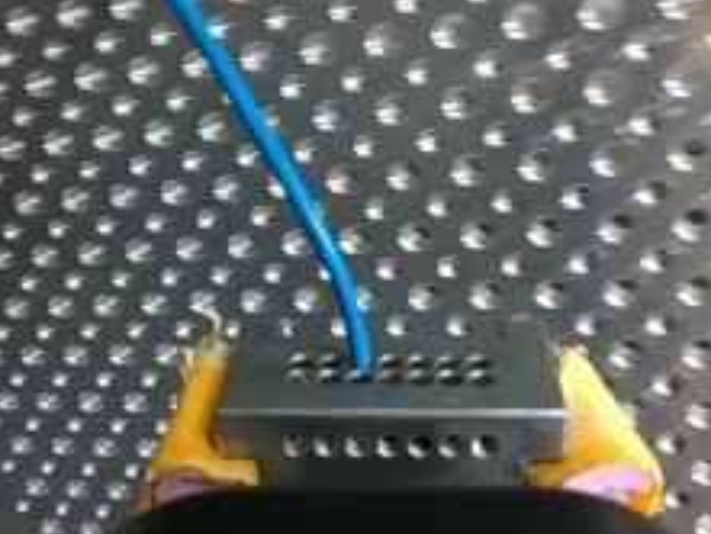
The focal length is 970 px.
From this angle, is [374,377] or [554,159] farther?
[554,159]

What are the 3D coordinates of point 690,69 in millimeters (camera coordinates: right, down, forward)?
(86, -51, 246)

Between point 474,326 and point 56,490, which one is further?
point 56,490

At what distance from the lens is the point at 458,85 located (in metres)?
0.27

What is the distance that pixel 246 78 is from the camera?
0.29 m

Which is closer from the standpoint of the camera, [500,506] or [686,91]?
[500,506]

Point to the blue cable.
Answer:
(233, 85)

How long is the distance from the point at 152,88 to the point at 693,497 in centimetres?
21.0

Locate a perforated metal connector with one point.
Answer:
(390, 419)

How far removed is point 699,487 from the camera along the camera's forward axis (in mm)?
295

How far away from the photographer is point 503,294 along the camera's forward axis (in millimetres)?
291

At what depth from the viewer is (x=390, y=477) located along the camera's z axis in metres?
0.11

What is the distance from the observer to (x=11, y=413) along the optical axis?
0.39 m

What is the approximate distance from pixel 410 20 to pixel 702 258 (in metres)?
0.10

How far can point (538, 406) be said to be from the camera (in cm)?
11.0

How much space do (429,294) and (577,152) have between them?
2.62 inches

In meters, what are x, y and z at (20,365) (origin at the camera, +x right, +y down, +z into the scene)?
(-0.128, 0.038, 0.375)

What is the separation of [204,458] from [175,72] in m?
0.20

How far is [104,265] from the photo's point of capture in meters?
0.34
